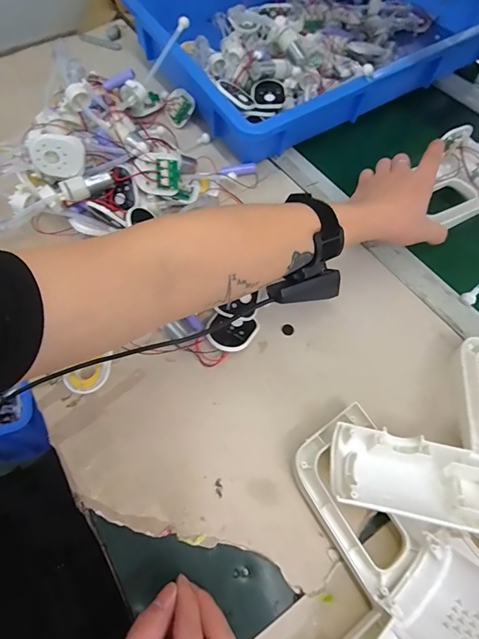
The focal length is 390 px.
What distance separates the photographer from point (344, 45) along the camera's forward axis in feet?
2.08

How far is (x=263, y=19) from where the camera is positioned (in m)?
0.64

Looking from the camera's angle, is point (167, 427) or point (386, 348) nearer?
point (167, 427)

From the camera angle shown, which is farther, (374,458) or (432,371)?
(432,371)

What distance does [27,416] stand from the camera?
64.0cm

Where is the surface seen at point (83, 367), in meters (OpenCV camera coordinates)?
(-0.162, 0.049, 0.391)

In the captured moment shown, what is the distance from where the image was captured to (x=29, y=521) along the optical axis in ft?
1.32

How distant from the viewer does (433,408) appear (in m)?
0.40

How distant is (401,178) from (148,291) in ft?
1.07

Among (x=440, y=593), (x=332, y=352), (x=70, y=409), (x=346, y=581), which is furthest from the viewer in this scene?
(x=332, y=352)

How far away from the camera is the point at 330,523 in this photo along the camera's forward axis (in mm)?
336

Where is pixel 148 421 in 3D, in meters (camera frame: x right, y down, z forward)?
(-0.092, 0.101, 0.387)

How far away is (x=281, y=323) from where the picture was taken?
1.422 ft

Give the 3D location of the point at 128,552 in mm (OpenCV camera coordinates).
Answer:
(-95, 196, 334)

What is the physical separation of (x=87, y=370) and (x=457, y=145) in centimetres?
54.2

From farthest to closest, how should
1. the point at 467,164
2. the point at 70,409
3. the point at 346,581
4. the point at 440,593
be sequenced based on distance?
1. the point at 467,164
2. the point at 70,409
3. the point at 346,581
4. the point at 440,593

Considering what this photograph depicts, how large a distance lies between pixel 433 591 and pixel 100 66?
0.89 meters

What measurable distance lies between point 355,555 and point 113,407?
0.816ft

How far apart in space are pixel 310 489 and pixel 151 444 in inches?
5.97

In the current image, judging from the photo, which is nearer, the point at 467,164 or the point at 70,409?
the point at 70,409

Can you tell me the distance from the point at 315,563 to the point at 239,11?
29.19 inches

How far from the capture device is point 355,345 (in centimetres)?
42.7

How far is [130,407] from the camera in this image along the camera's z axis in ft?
1.28
